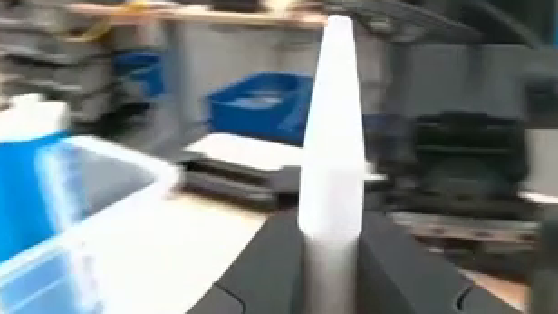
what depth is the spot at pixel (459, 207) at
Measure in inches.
~10.7 inches
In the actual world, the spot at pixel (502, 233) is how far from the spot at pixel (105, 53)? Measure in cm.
~299.5 centimetres
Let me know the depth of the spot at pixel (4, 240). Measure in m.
~0.487 metres
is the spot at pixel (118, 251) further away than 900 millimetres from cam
no
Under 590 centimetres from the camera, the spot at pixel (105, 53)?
yes
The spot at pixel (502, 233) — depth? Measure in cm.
~27.0 centimetres
